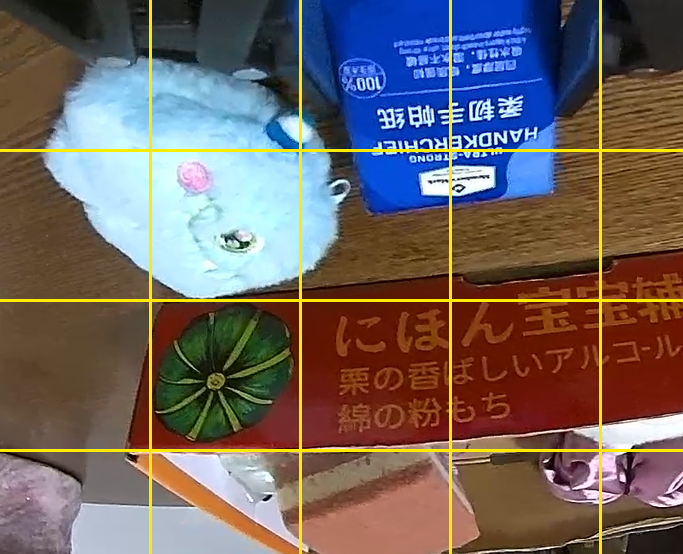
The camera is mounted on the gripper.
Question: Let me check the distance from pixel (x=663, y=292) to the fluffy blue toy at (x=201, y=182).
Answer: 16.8 cm

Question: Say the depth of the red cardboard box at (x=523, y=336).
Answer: 21.7 cm

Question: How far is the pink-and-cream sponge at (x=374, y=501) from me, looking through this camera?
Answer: 24.7 cm

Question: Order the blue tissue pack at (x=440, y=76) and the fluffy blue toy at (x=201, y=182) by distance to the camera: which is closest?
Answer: the blue tissue pack

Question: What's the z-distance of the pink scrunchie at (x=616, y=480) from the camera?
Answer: 33.3 cm

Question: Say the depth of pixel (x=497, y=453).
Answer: 40.9 cm

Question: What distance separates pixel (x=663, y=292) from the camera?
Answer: 21.3 cm

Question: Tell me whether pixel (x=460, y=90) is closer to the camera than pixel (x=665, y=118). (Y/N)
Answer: Y

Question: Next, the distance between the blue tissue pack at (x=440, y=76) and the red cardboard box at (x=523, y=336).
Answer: 11.5 cm

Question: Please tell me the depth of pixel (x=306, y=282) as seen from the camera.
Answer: 25.3 cm

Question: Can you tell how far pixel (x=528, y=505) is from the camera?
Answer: 39.1 cm

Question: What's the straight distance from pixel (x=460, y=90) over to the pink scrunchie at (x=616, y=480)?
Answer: 28.9 cm

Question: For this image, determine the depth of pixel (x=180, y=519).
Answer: 110.5 cm

